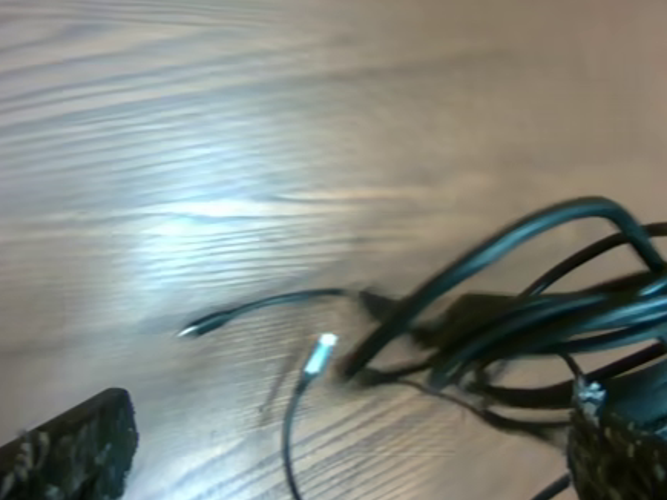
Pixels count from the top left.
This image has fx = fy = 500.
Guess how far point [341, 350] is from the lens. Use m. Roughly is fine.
Approximately 0.38m.

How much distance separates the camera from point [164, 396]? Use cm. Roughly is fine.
The depth is 33cm.

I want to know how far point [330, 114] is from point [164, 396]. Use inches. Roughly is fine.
Close to 9in.

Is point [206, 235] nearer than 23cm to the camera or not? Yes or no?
no

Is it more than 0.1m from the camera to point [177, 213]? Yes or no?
yes

